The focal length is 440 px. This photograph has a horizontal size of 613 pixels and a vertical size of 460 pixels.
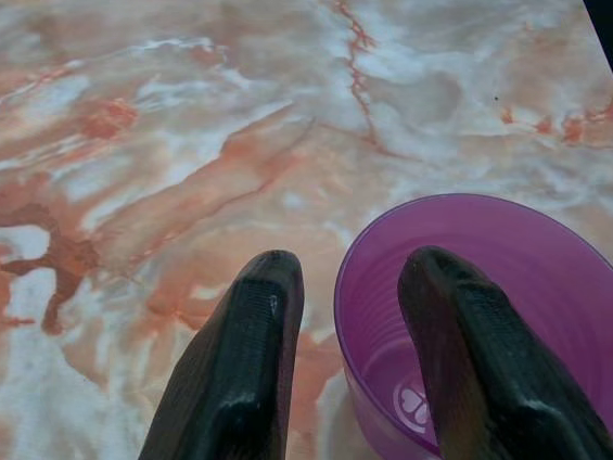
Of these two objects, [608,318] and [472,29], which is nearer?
[608,318]

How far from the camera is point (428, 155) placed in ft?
0.865

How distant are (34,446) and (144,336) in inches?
2.15

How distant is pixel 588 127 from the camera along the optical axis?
27.6 cm

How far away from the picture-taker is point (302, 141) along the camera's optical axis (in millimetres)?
276

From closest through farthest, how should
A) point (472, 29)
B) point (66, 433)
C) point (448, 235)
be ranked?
point (448, 235) < point (66, 433) < point (472, 29)

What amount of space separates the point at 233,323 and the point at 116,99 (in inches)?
11.58

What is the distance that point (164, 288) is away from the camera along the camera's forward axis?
0.695 ft

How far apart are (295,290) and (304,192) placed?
163 mm

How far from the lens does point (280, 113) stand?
0.296 m

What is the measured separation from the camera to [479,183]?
0.809 ft

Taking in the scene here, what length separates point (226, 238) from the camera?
23.0 centimetres

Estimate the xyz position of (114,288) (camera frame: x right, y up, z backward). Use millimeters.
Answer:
(-92, -28, -213)

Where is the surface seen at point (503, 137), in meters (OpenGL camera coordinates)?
(0.124, 0.059, -0.272)

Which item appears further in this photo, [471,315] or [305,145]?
[305,145]

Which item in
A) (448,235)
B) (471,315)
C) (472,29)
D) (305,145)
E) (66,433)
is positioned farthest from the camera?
(472,29)

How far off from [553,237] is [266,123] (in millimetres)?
207

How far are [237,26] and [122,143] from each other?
16.2cm

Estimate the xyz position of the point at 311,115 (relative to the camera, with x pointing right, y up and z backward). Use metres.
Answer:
(0.004, 0.076, -0.293)

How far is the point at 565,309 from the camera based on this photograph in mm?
122

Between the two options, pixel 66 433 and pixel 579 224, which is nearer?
pixel 66 433

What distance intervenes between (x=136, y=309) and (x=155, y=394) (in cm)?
4.3

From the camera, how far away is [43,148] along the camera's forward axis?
282mm
